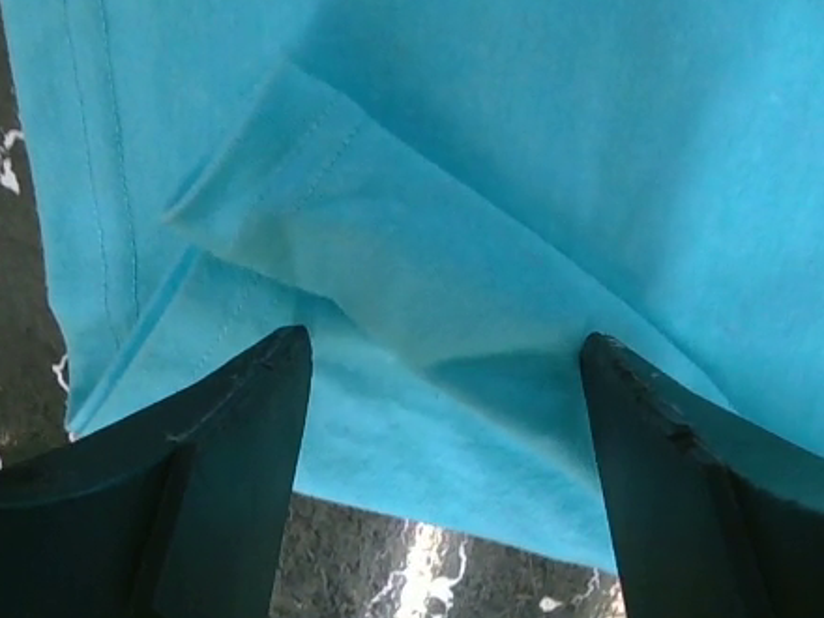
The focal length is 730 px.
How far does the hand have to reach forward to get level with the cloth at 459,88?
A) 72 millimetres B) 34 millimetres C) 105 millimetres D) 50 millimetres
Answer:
B)
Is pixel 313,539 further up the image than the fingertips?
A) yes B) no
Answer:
B)
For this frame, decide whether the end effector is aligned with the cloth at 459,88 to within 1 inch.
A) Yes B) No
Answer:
B)
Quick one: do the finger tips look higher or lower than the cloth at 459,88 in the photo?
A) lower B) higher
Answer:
A)
